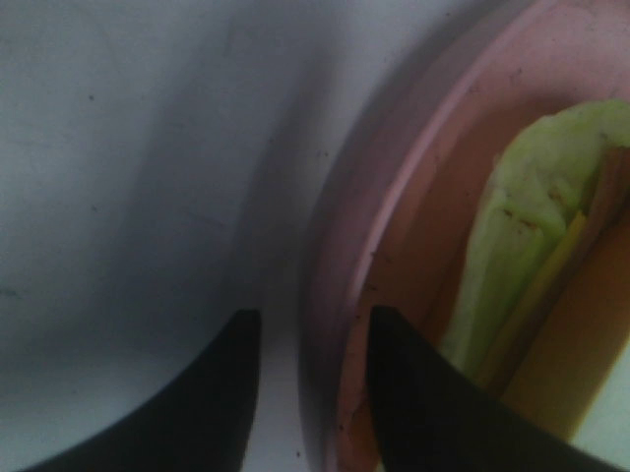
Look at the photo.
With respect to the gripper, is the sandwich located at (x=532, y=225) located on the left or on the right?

right

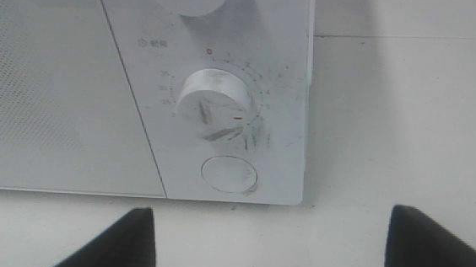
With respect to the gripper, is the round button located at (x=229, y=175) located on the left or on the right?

left

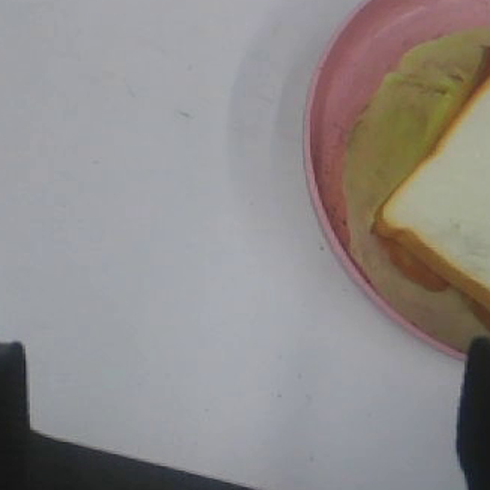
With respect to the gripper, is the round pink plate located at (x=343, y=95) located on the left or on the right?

right

